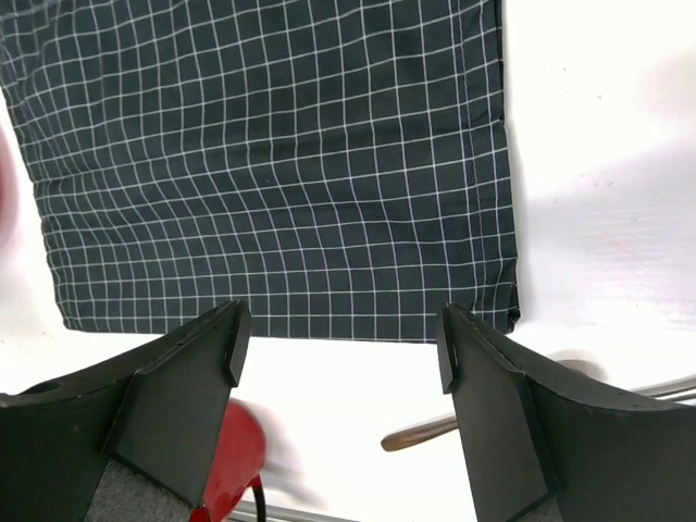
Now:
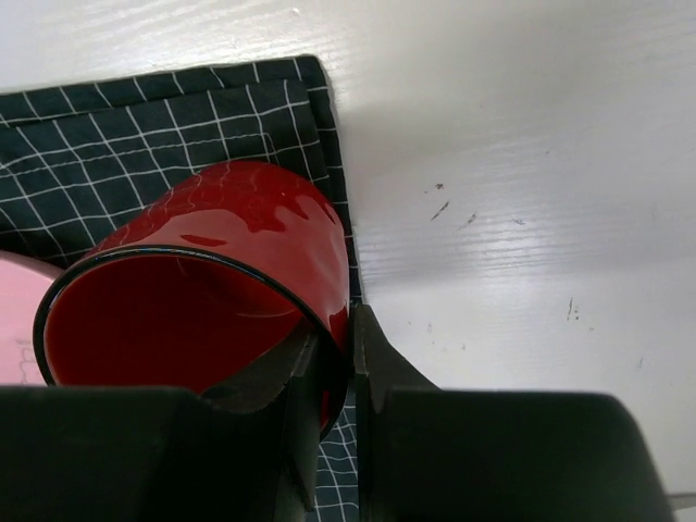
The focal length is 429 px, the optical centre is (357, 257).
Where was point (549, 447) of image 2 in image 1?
on the gripper
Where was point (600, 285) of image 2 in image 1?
out of view
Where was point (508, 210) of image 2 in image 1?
out of view
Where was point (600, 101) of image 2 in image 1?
out of view
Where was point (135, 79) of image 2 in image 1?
out of view
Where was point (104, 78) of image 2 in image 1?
out of view
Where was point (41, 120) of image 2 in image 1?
out of view
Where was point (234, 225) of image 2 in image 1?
out of view
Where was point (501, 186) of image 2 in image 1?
out of view
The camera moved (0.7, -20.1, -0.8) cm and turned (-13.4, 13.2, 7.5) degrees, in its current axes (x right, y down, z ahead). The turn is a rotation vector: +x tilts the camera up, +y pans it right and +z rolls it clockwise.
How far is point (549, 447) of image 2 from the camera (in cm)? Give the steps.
In image 1: it moves with the camera, so can't triangulate
Estimated depth ≈ 3.0 cm
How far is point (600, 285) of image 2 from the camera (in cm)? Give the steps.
In image 1: out of view, so can't triangulate
Estimated depth ≈ 20.6 cm
